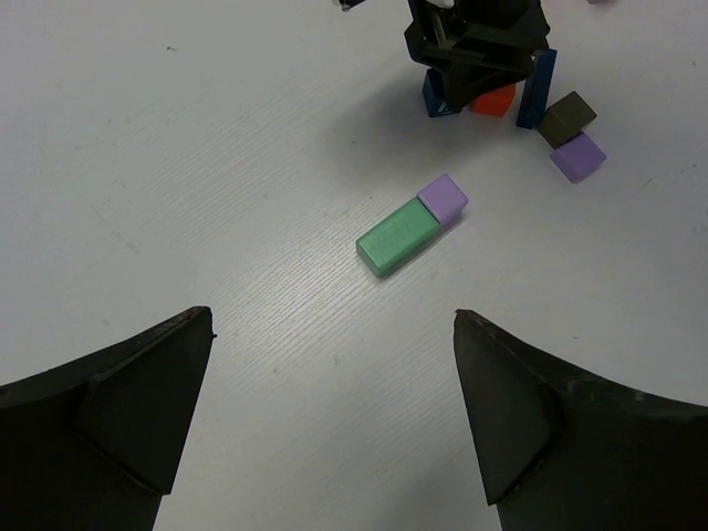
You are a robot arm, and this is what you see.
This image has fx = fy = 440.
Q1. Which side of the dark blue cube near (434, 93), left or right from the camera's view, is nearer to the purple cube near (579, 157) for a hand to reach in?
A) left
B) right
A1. B)

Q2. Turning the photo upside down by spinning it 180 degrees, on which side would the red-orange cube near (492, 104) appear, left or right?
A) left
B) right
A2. A)

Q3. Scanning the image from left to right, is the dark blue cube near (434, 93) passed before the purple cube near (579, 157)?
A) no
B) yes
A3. B)

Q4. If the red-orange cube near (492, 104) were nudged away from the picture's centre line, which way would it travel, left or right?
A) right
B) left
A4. A)

